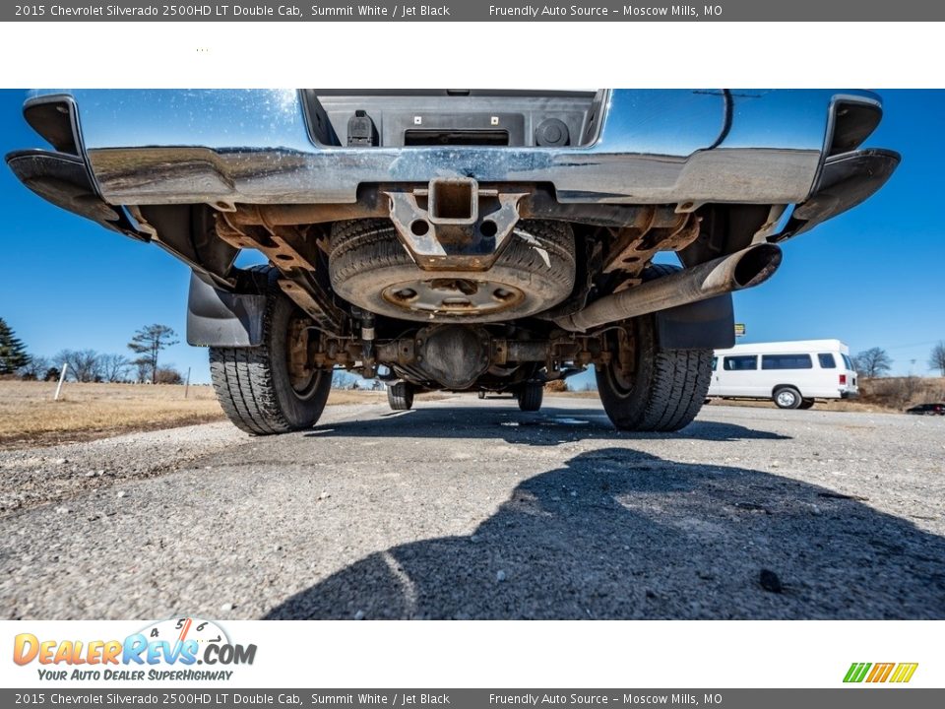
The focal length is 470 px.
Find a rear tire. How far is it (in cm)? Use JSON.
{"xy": [267, 377], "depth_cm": 192.0}
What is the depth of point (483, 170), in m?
1.065
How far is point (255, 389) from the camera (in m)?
1.925
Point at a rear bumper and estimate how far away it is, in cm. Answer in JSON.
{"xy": [577, 172], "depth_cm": 107.7}
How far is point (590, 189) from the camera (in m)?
1.093
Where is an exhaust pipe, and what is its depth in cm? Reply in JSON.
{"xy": [680, 289], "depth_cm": 138.2}
